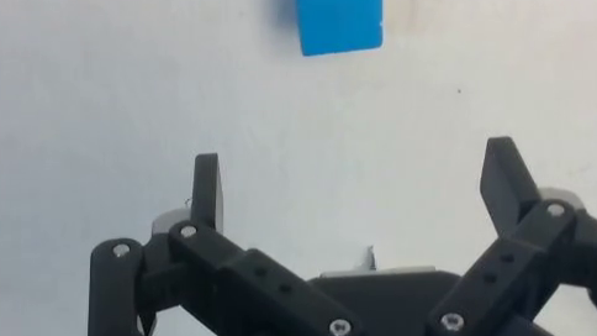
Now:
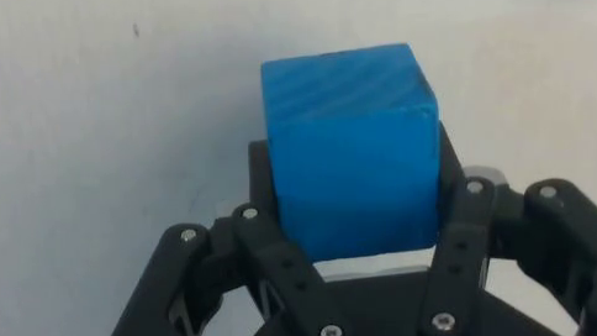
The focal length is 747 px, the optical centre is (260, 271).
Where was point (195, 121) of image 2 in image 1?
out of view
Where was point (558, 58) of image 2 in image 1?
out of view
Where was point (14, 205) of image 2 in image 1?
[143, 2]
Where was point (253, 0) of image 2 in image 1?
out of view
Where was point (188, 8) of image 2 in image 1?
out of view
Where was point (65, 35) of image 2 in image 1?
out of view
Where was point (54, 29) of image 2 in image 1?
out of view
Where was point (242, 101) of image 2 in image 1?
out of view
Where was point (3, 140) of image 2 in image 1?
out of view
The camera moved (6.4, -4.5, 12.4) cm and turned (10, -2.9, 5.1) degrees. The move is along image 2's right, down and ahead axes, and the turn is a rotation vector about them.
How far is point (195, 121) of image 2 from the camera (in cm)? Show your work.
Same point in image 1: out of view, so can't triangulate
Estimated depth ≈ 35.9 cm
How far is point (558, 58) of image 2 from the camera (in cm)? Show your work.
Same point in image 1: out of view, so can't triangulate
Estimated depth ≈ 34.4 cm
